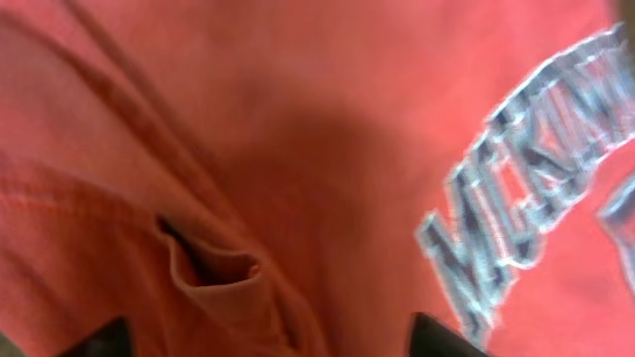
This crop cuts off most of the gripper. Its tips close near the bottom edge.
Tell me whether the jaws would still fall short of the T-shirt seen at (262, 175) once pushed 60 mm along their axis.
no
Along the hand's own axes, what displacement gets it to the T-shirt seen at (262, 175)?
2 mm to the left, 30 mm up and 43 mm forward
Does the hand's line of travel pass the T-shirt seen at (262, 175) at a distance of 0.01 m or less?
no
